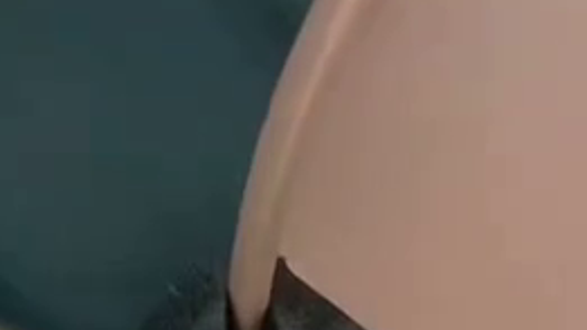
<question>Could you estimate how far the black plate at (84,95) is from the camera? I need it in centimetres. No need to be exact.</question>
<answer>26</answer>
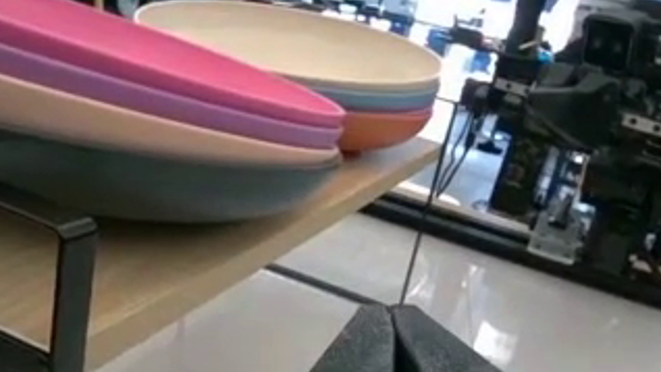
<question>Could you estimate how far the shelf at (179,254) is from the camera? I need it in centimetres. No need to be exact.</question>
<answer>24</answer>
